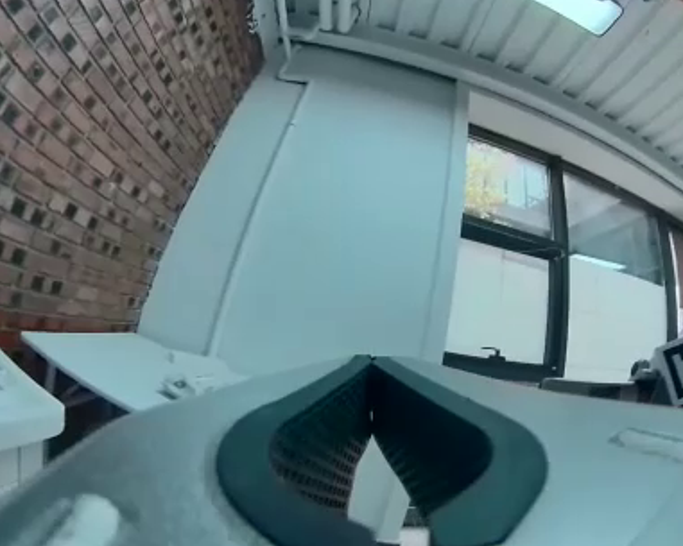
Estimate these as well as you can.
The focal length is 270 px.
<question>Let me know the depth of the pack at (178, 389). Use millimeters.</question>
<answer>approximately 656 mm</answer>
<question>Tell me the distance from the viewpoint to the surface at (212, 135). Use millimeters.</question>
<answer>approximately 1269 mm</answer>
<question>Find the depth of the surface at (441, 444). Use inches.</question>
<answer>approximately 2.9 in</answer>
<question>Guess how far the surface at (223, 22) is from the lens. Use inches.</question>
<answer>approximately 35.5 in</answer>
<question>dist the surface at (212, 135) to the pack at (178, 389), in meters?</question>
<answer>approximately 1.228 m</answer>
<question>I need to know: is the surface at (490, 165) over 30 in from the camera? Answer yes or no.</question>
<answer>yes</answer>
